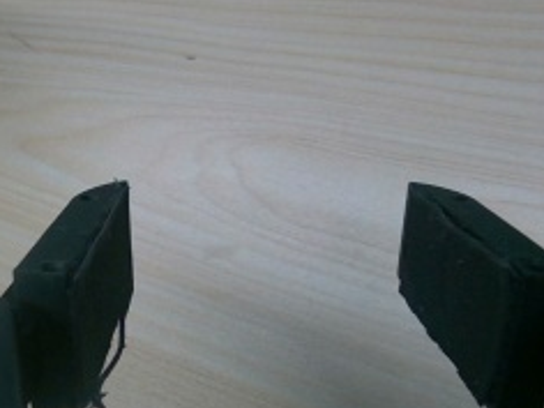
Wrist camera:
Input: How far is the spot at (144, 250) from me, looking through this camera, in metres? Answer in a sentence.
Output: The spot at (144, 250) appears at a camera distance of 0.158 metres.
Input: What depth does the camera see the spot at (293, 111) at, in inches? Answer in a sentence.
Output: Along the camera's viewing axis, the spot at (293, 111) is 7.0 inches out.
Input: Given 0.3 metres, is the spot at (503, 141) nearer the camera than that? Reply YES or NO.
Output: YES.
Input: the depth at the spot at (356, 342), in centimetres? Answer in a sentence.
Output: The spot at (356, 342) sits 13.6 centimetres from the camera.
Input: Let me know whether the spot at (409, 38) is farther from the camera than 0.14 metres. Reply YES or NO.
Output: YES.
